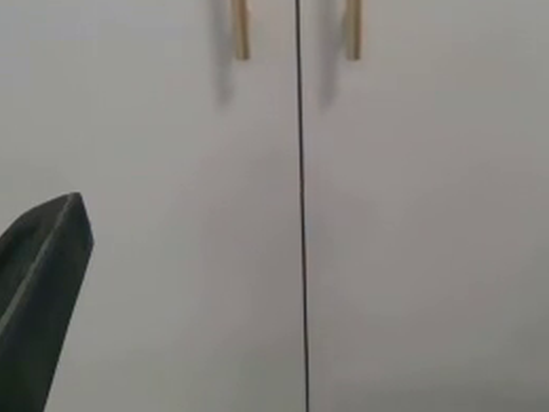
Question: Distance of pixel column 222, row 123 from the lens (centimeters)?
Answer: 58.1 centimeters

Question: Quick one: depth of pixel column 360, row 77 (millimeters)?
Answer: 552 millimeters

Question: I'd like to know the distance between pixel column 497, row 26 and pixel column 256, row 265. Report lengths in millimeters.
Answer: 305 millimeters

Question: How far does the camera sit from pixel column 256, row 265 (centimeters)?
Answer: 66.2 centimeters

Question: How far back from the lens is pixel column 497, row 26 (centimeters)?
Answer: 52.2 centimeters

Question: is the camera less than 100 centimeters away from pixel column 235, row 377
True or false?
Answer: true

